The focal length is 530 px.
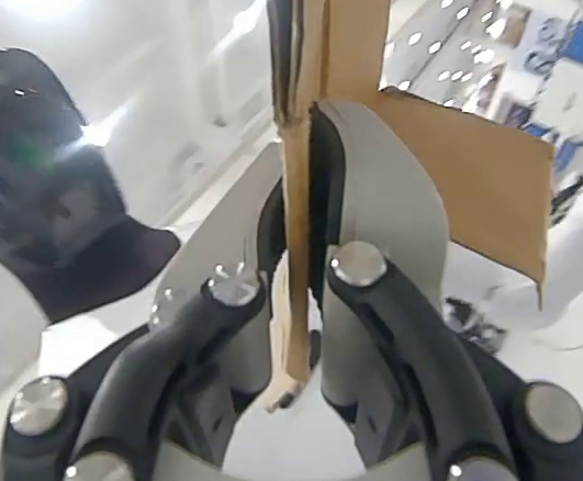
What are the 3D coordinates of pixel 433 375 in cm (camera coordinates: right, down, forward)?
(2.0, 1.8, 7.5)

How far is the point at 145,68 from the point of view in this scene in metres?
4.98

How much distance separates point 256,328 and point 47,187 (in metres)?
0.46

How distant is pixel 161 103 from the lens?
5.34m

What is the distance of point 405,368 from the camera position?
78mm

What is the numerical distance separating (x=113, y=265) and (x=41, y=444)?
45.2 cm

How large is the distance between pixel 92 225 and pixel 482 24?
7218 mm

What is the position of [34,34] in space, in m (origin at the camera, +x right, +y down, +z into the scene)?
(-2.071, -1.648, 4.010)

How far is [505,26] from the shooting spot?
20.215 ft

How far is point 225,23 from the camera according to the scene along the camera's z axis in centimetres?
534.3

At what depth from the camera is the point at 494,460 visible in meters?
0.07

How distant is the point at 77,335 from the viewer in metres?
0.47

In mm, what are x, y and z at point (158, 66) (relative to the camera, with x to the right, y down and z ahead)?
(-1281, -1722, 5070)

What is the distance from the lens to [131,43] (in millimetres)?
4724

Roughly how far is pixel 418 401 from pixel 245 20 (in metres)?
5.95

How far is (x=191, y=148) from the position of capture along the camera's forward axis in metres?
5.96
